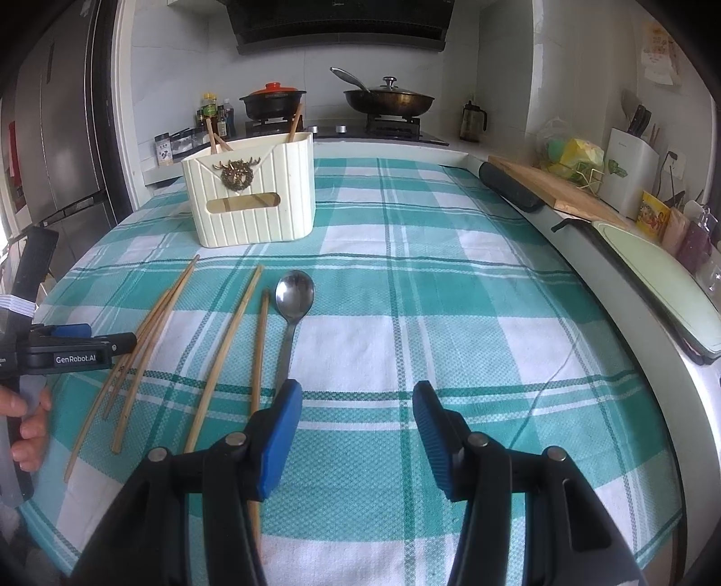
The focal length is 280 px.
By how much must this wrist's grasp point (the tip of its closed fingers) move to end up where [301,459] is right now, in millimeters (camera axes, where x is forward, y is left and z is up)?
(17, 33, -51)

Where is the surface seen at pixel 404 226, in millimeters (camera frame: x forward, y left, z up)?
(369, -68, 118)

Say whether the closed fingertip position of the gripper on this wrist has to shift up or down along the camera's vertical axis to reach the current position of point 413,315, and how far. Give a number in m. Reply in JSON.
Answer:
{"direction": "up", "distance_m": 0.033}

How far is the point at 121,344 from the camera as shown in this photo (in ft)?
0.570

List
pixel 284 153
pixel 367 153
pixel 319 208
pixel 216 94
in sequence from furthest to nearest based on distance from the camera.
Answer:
pixel 216 94 → pixel 367 153 → pixel 319 208 → pixel 284 153

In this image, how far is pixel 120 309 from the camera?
0.784ft

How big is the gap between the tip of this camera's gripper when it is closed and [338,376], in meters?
0.066

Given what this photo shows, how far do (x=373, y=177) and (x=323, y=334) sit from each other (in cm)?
45.6

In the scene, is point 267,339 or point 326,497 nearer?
point 326,497

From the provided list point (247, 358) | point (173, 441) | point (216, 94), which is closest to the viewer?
point (173, 441)

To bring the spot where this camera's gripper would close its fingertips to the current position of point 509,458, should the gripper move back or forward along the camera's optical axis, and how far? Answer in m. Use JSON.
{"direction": "back", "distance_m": 0.066}

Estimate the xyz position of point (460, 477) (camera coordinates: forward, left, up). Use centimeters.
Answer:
(6.5, -3.0, -4.7)

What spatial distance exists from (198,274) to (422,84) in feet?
4.133

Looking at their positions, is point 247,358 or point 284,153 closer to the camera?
point 247,358

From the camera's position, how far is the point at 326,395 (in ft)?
0.596

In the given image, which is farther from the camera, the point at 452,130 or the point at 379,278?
the point at 452,130

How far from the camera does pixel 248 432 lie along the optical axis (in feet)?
0.260

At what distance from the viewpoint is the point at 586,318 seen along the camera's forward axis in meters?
0.236

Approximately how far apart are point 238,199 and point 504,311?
1.046 feet

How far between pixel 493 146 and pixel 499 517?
119.4cm

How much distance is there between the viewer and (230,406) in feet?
0.556

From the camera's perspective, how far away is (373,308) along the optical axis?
0.811 feet

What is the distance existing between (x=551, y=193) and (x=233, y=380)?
49.6 cm

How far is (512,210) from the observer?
461 millimetres

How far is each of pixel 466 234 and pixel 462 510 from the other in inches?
13.51

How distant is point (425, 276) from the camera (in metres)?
0.284

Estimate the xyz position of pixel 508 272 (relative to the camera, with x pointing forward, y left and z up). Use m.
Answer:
(0.298, -0.185, 0.048)
